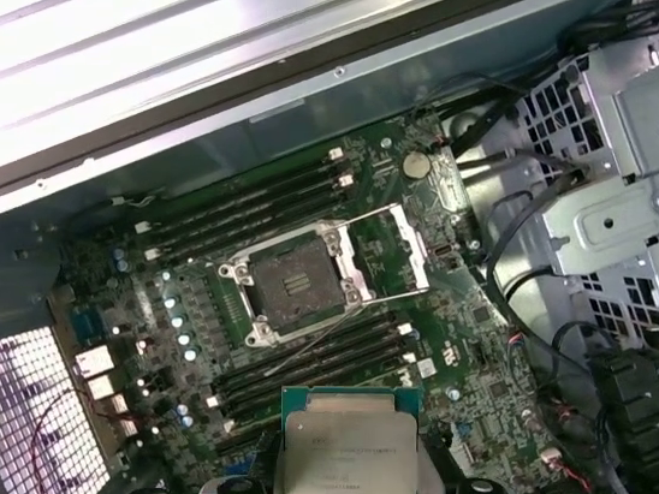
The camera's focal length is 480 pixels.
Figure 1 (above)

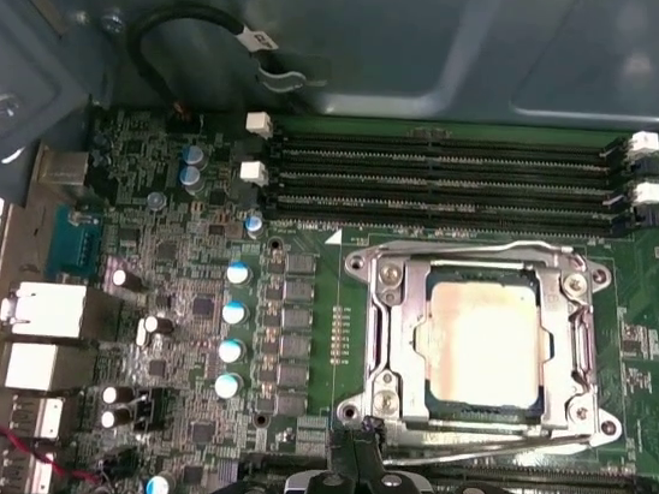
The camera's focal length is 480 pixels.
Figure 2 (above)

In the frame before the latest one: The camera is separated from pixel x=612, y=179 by 28.2 cm.
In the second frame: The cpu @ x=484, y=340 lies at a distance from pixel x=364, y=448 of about 6.5 cm.
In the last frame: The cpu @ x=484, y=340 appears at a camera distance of 17.2 cm.
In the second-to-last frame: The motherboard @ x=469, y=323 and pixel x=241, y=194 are 19.8 cm apart.
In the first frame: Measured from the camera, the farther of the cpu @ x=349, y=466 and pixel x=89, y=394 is pixel x=89, y=394.
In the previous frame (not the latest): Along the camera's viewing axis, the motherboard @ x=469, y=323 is 36.2 cm out.
